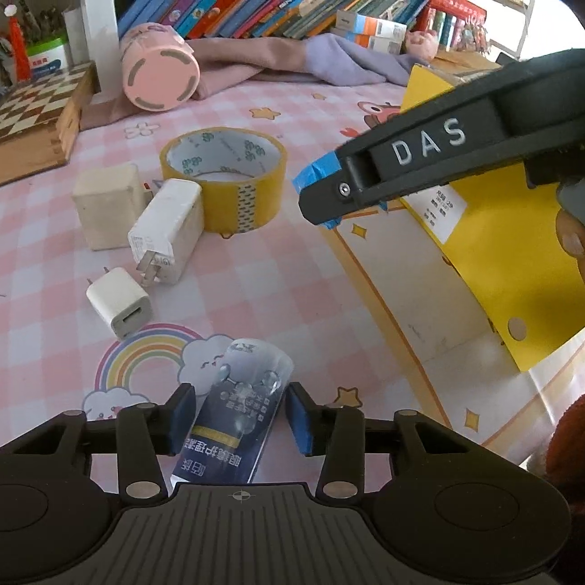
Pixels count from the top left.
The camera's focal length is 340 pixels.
Point to a cream-coloured block, then give the depth in millimetres.

(106, 205), 189 mm

Locate a small white cube charger and estimate the distance from the camera (millimetres).

(119, 308), 170 mm

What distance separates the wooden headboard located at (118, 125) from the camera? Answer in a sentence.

I don't see the wooden headboard anywhere in the frame.

What's the z-distance of the wooden chess board box from the camera? Tell me briefly.

The wooden chess board box sits about 248 mm away.

